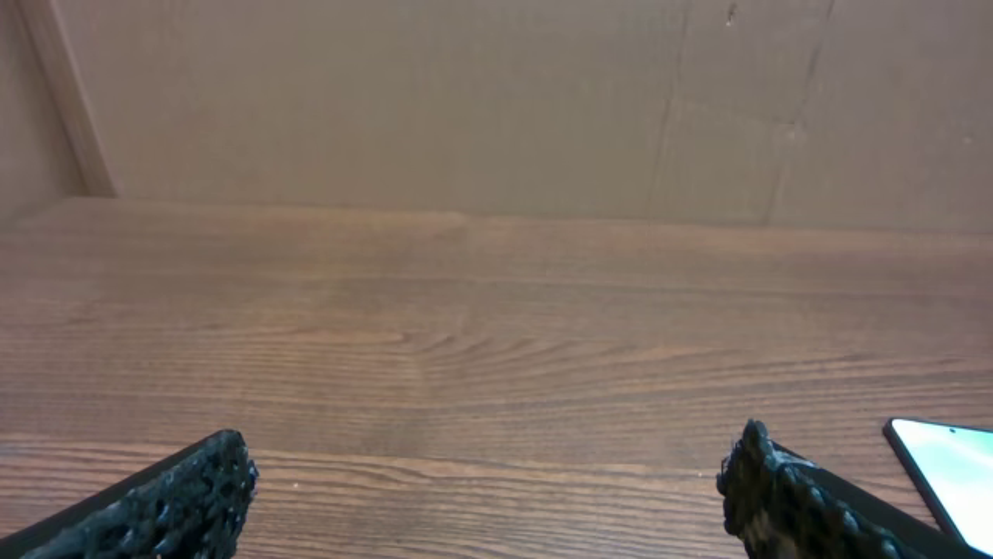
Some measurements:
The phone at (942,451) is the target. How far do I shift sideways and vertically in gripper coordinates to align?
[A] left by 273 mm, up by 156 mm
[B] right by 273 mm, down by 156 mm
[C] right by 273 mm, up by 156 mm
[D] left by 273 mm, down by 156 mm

[B] right by 273 mm, down by 156 mm

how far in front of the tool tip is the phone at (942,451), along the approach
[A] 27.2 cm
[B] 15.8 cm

[B] 15.8 cm

